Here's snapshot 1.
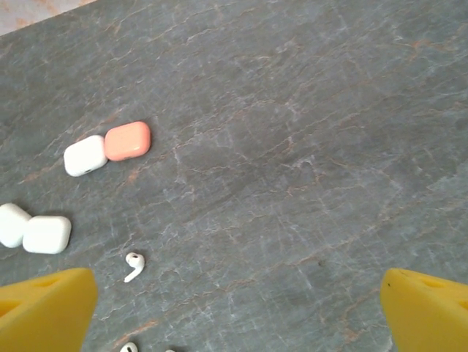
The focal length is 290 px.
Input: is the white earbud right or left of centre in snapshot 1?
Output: Left.
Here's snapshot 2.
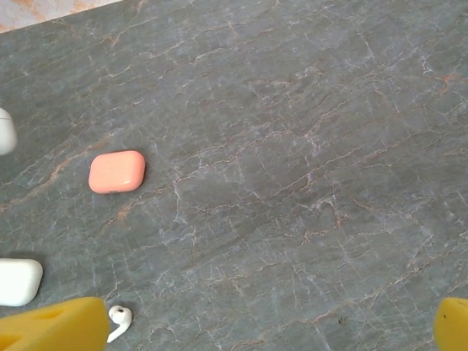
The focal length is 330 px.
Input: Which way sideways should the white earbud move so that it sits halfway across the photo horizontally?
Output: Right.
